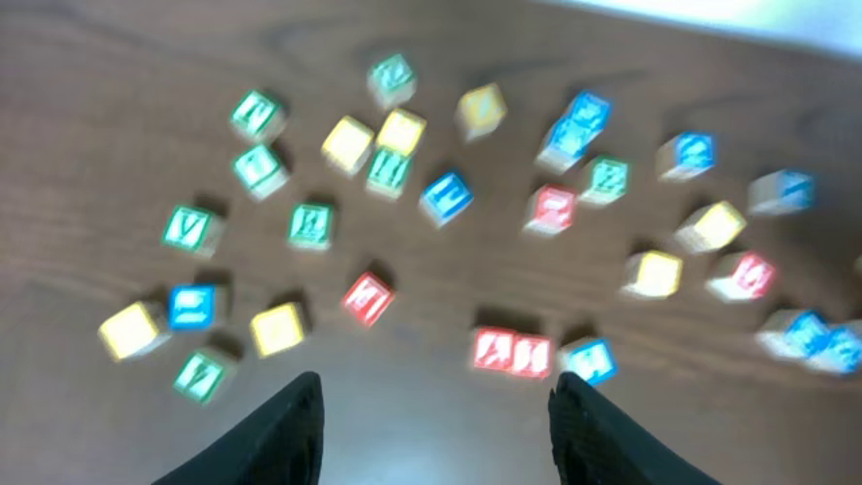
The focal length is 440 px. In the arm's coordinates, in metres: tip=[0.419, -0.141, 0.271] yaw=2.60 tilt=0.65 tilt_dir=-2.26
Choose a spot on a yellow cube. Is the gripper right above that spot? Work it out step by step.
Yellow cube: pixel (399, 135)
Going straight down, the gripper lands at: (394, 344)
Error right in the image ~ -0.002 m
Error up in the image ~ 0.172 m
Image right, in the arm's axes = (cos(yaw), sin(yaw)) = (cos(2.60), sin(2.60)) = (-0.857, 0.516)
Image up, in the arm's axes = (-sin(yaw), cos(yaw)) = (-0.516, -0.857)
Move = error right * image right + error up * image up = -0.002 * (-0.857, 0.516) + 0.172 * (-0.516, -0.857) = (-0.087, -0.148) m
New position = tip + move = (0.419, -0.141) + (-0.087, -0.148) = (0.332, -0.289) m
Distance to move = sqrt((-0.087)**2 + (-0.148)**2) = 0.172 m
Lined up (within 0.02 m)? 0.172 >= 0.02, so no
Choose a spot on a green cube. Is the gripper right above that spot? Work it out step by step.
Green cube: pixel (310, 231)
Going straight down, the gripper lands at: (394, 344)
Error right in the image ~ -0.070 m
Error up in the image ~ 0.089 m
Image right, in the arm's axes = (cos(yaw), sin(yaw)) = (cos(2.60), sin(2.60)) = (-0.857, 0.516)
Image up, in the arm's axes = (-sin(yaw), cos(yaw)) = (-0.516, -0.857)
Move = error right * image right + error up * image up = -0.070 * (-0.857, 0.516) + 0.089 * (-0.516, -0.857) = (0.014, -0.112) m
New position = tip + move = (0.419, -0.141) + (0.014, -0.112) = (0.433, -0.253) m
Distance to move = sqrt(0.014**2 + (-0.112)**2) = 0.113 m
Lined up (within 0.02 m)? 0.113 >= 0.02, so no
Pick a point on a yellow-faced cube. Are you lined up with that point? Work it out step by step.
Yellow-faced cube: pixel (345, 148)
Going straight down, the gripper lands at: (394, 344)
Error right in the image ~ -0.046 m
Error up in the image ~ 0.158 m
Image right, in the arm's axes = (cos(yaw), sin(yaw)) = (cos(2.60), sin(2.60)) = (-0.857, 0.516)
Image up, in the arm's axes = (-sin(yaw), cos(yaw)) = (-0.516, -0.857)
Move = error right * image right + error up * image up = -0.046 * (-0.857, 0.516) + 0.158 * (-0.516, -0.857) = (-0.042, -0.159) m
New position = tip + move = (0.419, -0.141) + (-0.042, -0.159) = (0.377, -0.300) m
Distance to move = sqrt((-0.042)**2 + (-0.159)**2) = 0.164 m
Lined up (within 0.02 m)? 0.164 >= 0.02, so no
